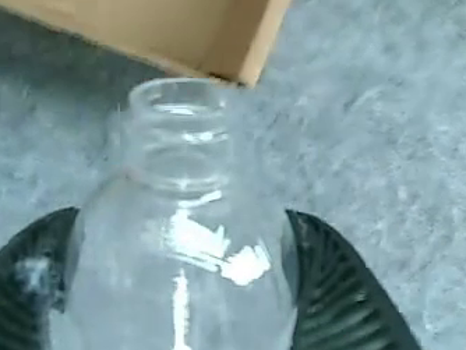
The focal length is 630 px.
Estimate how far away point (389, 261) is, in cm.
23.9
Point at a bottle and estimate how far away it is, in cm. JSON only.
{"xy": [141, 279], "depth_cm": 10.8}
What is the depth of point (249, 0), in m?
0.205
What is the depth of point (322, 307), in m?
0.097
